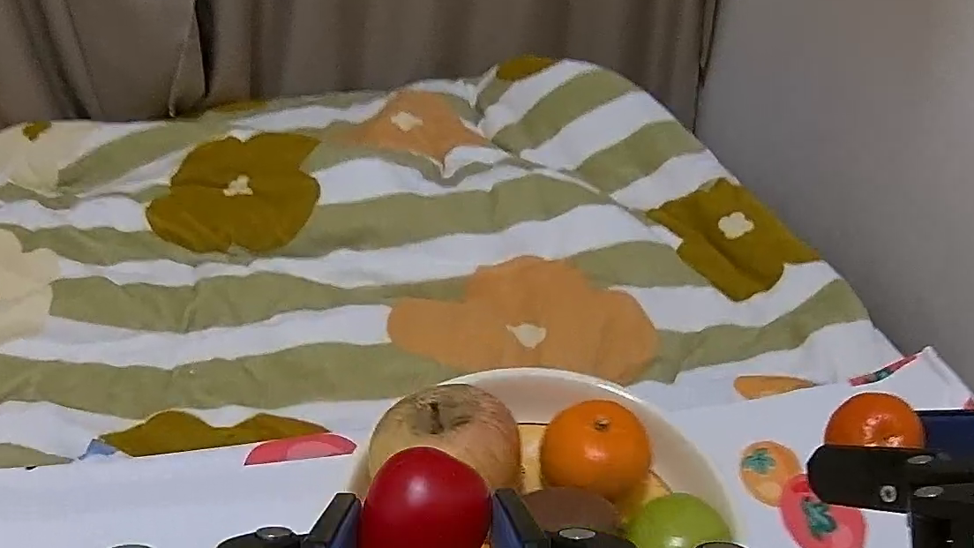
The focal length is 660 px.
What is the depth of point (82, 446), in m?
0.604
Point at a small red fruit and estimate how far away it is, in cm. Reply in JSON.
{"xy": [424, 519], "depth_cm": 13.8}
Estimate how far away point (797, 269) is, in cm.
73.2
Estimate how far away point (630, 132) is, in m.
0.973
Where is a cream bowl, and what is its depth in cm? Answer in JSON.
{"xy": [683, 450], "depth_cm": 33.2}
